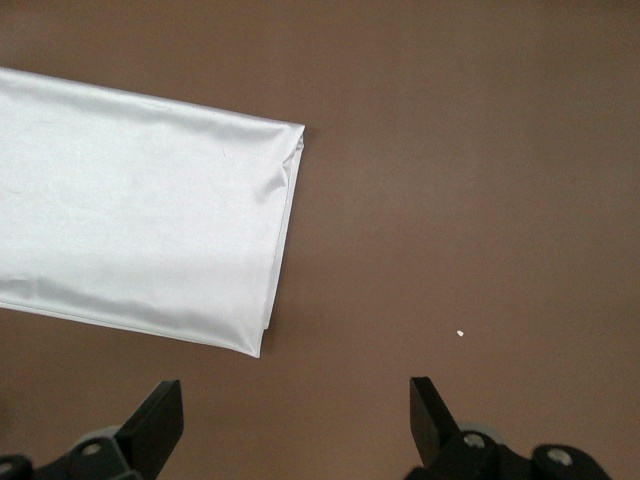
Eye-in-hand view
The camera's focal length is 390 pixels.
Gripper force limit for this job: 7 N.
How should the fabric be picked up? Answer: Pinch its folded layers together at an edge and lift gently so it stays folded.
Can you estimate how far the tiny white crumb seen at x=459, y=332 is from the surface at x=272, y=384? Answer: 11.7 in
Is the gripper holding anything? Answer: No, the gripper's jaws are open and not holding anything.
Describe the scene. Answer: A folded white cloth lies on a plain brown surface, running off the left edge of the view. A tiny white speck sits to the right, and two black gripper fingers show at the bottom.
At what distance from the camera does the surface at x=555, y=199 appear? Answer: 22.8 in
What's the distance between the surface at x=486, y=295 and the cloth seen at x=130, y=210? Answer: 21.6 in
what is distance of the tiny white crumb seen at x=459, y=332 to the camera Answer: 23.1 in
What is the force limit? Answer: 7 N
